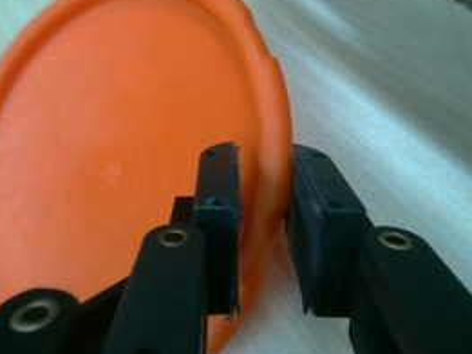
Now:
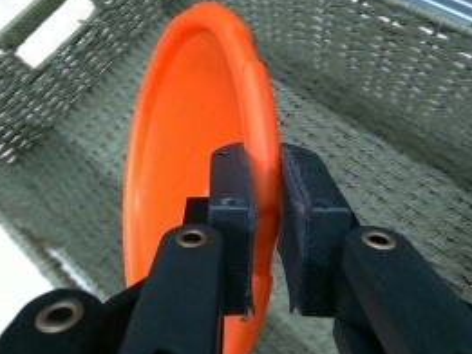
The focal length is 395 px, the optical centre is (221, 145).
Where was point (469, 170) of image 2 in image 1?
out of view
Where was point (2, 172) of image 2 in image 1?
out of view
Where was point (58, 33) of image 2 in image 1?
out of view
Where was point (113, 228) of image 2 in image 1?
out of view
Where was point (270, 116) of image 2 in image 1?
moved
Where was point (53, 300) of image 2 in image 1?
on the gripper
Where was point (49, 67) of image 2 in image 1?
out of view
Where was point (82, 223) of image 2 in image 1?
out of view
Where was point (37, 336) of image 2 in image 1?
on the gripper
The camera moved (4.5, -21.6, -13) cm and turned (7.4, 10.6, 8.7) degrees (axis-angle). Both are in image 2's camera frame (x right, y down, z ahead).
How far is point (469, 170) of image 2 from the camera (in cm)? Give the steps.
Match in image 1: out of view, so can't triangulate
Depth ≈ 30.4 cm
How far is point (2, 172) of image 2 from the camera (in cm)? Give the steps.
Match in image 1: out of view, so can't triangulate
Depth ≈ 34.5 cm
